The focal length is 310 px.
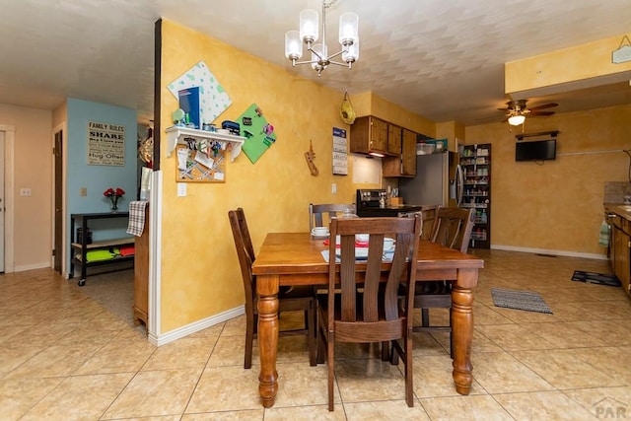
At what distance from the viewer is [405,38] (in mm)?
2639

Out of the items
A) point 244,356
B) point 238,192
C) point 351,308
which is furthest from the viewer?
point 238,192

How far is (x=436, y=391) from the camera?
1.73 meters

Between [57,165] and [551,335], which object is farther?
[57,165]

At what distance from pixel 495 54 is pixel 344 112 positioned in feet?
5.46

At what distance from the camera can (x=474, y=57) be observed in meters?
3.02

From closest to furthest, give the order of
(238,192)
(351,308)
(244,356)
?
(351,308) → (244,356) → (238,192)

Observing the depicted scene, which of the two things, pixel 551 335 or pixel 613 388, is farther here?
pixel 551 335

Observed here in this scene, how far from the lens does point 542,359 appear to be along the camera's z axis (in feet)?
6.72

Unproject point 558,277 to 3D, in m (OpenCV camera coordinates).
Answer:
(3.14, 0.87, 4.00)

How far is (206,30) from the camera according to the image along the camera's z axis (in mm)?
2455

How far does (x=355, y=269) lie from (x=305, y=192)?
82.9 inches

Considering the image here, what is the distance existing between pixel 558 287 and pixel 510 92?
230cm

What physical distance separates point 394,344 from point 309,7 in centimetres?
232

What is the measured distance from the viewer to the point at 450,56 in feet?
9.82

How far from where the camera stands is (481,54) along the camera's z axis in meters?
2.95

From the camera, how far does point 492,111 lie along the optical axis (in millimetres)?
5051

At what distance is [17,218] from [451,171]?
6692 millimetres

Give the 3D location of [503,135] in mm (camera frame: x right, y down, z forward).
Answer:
(3543, -1413, 5840)

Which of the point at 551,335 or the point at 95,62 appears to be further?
the point at 95,62

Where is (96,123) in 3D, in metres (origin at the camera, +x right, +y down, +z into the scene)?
(-3.01, -1.19, 4.25)

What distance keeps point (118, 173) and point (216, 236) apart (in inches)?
111

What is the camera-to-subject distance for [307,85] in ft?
11.5
